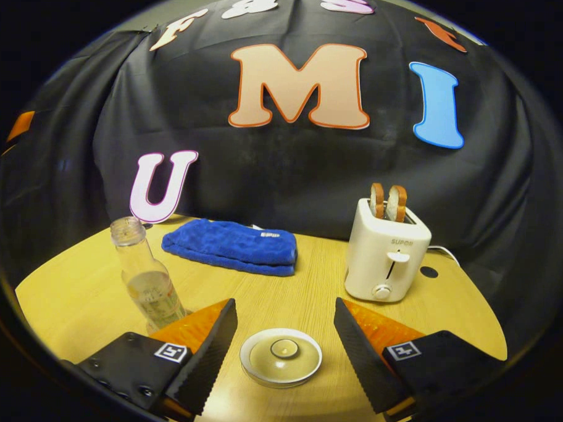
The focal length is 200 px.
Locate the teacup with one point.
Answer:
(281, 357)

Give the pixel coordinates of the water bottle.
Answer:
(146,279)

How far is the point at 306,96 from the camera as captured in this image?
0.430 m

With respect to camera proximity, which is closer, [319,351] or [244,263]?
[319,351]

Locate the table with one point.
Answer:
[78,288]

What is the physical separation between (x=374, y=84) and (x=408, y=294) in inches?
22.57

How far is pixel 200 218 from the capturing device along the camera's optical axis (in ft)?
2.264

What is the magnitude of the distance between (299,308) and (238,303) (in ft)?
0.345

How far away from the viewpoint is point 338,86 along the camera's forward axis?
15.63 inches

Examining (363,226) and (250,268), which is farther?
(250,268)

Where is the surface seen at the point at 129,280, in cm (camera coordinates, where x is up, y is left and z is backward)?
(-7.9, 16.2, -15.0)

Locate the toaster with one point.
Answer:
(386, 257)

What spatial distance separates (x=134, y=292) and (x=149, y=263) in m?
0.044

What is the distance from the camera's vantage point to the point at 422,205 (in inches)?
17.45

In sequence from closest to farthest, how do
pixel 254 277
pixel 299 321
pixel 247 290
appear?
1. pixel 299 321
2. pixel 247 290
3. pixel 254 277

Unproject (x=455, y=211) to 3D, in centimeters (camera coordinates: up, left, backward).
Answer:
(0.6, -49.8, -40.3)

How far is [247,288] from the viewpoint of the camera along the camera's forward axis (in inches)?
13.58

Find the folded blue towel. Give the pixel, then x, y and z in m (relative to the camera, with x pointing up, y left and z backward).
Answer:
(232,245), at (-0.092, 0.115, -0.447)

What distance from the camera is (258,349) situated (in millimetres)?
164

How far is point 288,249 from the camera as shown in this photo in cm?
40.5

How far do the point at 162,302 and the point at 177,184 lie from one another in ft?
1.727

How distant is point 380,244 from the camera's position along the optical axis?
267 millimetres
